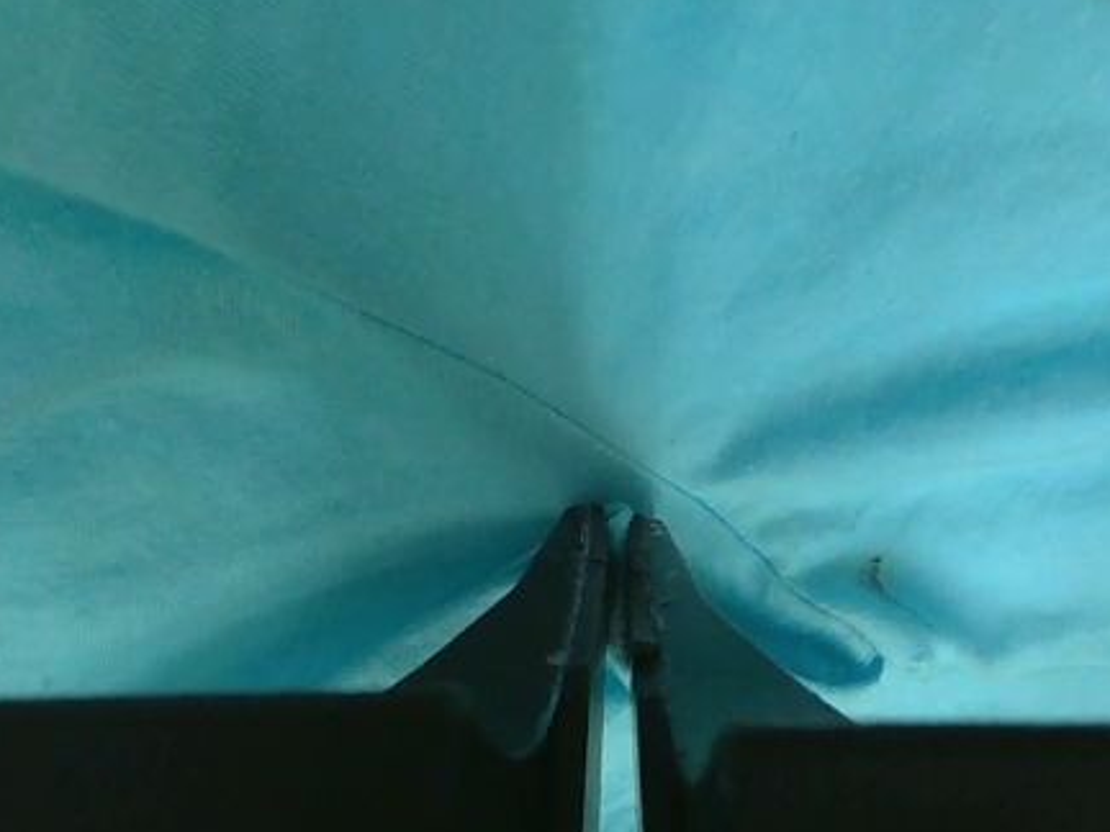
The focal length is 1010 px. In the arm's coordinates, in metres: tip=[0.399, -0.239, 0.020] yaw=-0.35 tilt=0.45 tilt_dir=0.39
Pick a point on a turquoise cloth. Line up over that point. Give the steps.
Turquoise cloth: at (335, 178)
Going straight down, the gripper lands at: (617, 531)
Offset right in the picture ≈ -0.033 m
Offset up in the picture ≈ 0.058 m
Picture right, in the arm's axes = (cos(yaw), sin(yaw)) = (cos(-0.35), sin(-0.35)) = (0.939, -0.343)
Picture up, in the arm's axes = (-sin(yaw), cos(yaw)) = (0.343, 0.939)
Move = offset right × picture right + offset up × picture up = -0.033 × (0.939, -0.343) + 0.058 × (0.343, 0.939) = (-0.011, 0.066) m
New position = tip + move = (0.399, -0.239) + (-0.011, 0.066) = (0.388, -0.173) m
Distance to move = √((-0.011)² + 0.066²) = 0.067 m
Already lined up (within 0.02 m)? 0.067 ≥ 0.02, so no
